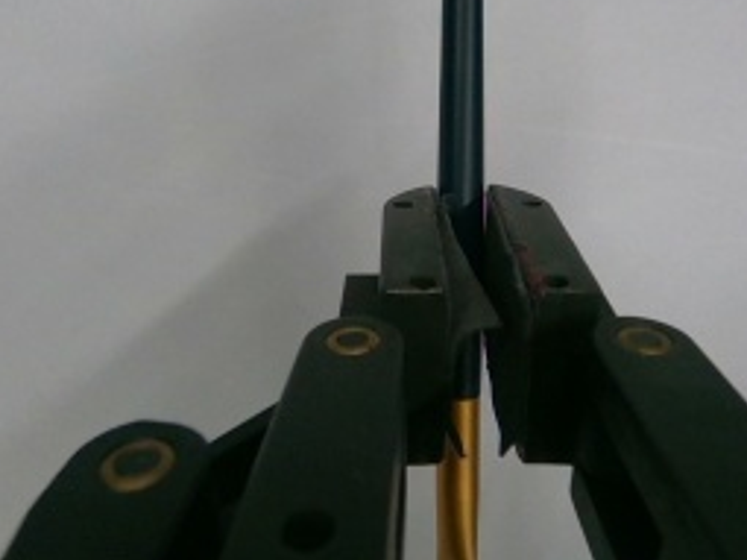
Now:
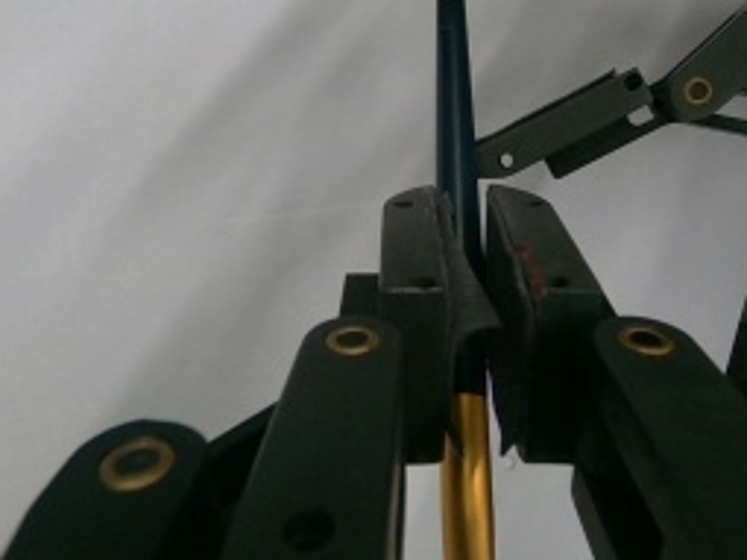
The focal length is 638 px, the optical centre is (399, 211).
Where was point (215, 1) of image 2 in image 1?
out of view
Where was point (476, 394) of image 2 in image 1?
on the gripper
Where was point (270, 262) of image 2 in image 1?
out of view
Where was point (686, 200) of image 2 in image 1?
out of view
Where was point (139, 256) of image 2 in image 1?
out of view
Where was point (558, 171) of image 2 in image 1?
moved
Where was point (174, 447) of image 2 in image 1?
on the gripper
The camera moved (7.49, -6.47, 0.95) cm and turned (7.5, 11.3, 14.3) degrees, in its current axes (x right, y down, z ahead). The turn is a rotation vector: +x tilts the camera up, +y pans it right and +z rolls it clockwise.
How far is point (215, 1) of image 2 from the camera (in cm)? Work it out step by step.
Same point in image 1: out of view, so can't triangulate
Depth ≈ 20.9 cm
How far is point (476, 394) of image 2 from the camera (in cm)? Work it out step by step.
Same point in image 1: it moves with the camera, so can't triangulate
Depth ≈ 8.7 cm
